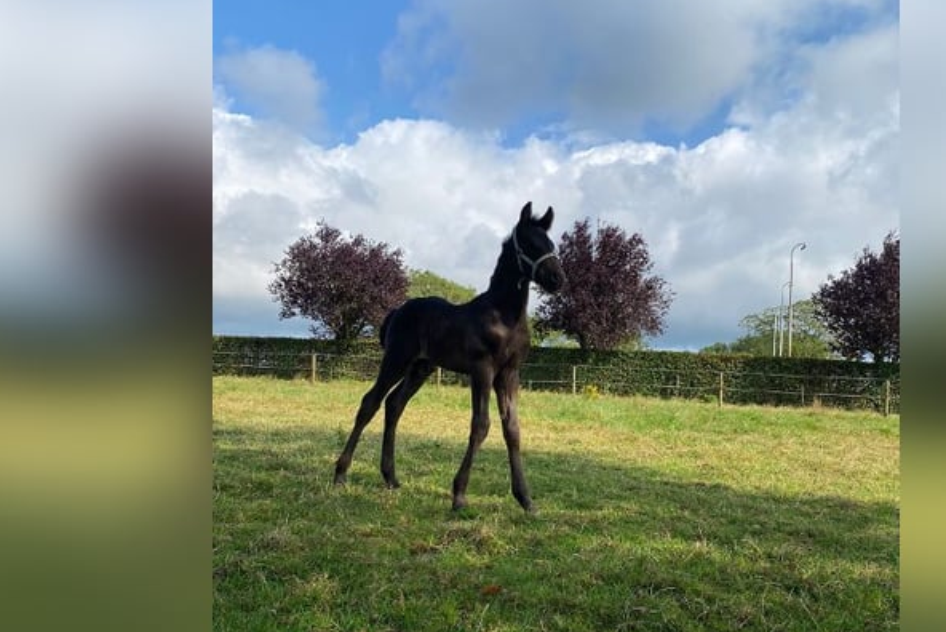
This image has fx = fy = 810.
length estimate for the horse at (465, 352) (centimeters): 138.0
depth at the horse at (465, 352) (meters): 3.483
